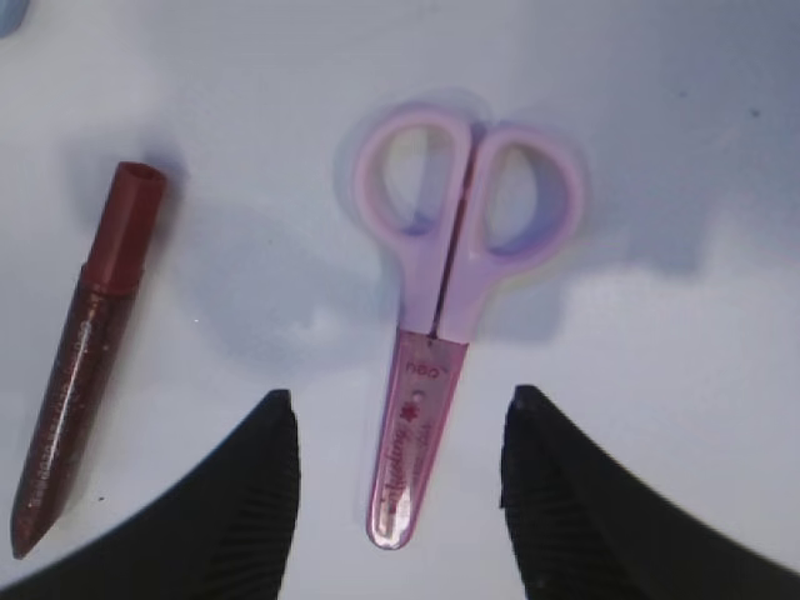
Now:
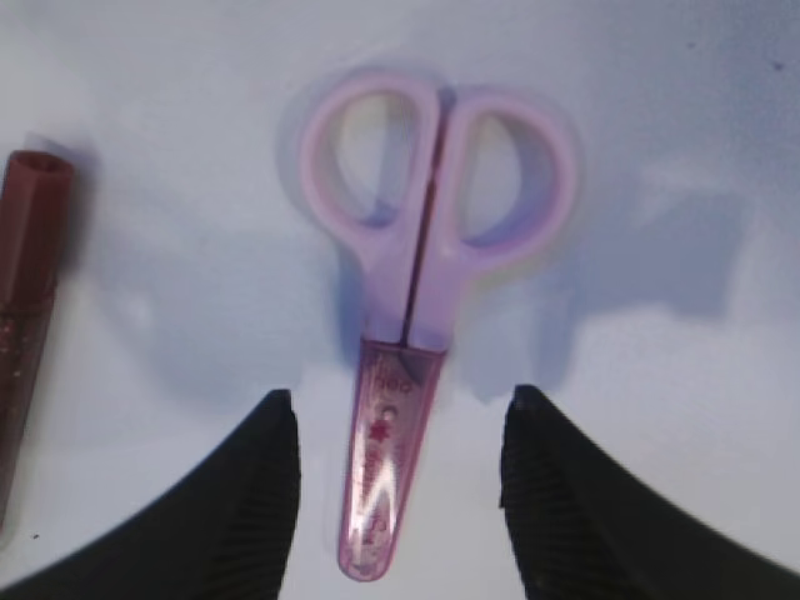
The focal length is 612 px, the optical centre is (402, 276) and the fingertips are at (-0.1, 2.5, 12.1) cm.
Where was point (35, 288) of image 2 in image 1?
[129, 274]
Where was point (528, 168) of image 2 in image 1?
[543, 191]
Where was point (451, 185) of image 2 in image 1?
[479, 203]
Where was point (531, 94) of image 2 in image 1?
[548, 130]
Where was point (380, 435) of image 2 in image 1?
[409, 415]
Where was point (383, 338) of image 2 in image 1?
[416, 329]
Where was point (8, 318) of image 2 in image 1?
[104, 298]
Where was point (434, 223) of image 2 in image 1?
[463, 233]
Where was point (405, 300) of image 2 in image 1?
[436, 297]
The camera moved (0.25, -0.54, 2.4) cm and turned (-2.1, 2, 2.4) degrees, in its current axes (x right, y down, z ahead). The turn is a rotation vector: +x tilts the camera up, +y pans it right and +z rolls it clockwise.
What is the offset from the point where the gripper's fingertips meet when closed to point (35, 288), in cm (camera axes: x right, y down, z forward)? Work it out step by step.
Same point in image 1: (129, 274)
Lens distortion: small
With the camera's turn undone = (129, 274) rotated by (2.1, -2, -2.4) degrees = (103, 263)
Parallax in x = 103 − 35 = 68 px
Pixels from centre = 103 − 402 = -299 px
Depth = (focal length × move right − pixels from centre × move ahead) ÷ parallax = (612 × 0.25 − (-299) × 2.4) ÷ 68 = (153 − (-717.6)) ÷ 68 = 870.6 ÷ 68 = 12.8 cm
Right of the camera = (x − centre x) × depth ÷ focal length = (35 − 402) × 12.8 ÷ 612 = -7.7 cm
Down from the camera = (y − centre y) × depth ÷ focal length = (288 − 276) × 12.8 ÷ 612 = 0.3 cm
From the fingertips = (right, down, depth) − fingertips = (-7.7, 0.3, 12.8) − (-0.1, 2.5, 12.1) = (-7.6, -2.2, 0.7) cm
Would closing now pinch that exact spot? no
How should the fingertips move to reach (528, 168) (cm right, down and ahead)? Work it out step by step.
Same point in image 1: (543, 191)
Lens distortion: small
With the camera's turn undone = (543, 191) rotated by (2.1, -2, -2.4) degrees = (517, 163)
Parallax in x = 517 − 528 = -11 px
Pixels from centre = 517 − 402 = 115 px
Depth = (focal length × move right − pixels from centre × move ahead) ÷ parallax = (612 × 0.25 − 115 × 2.4) ÷ (-11) = (153 − 276) ÷ (-11) = -123 ÷ (-11) = 11.2 cm
Right of the camera = (x − centre x) × depth ÷ focal length = (528 − 402) × 11.2 ÷ 612 = 2.3 cm
Down from the camera = (y − centre y) × depth ÷ focal length = (168 − 276) × 11.2 ÷ 612 = -2.0 cm
From the fingertips = (right, down, depth) − fingertips = (2.3, -2.0, 11.2) − (-0.1, 2.5, 12.1) = (2.4, -4.5, -0.9) cm
Would closing now pinch that exact spot? no
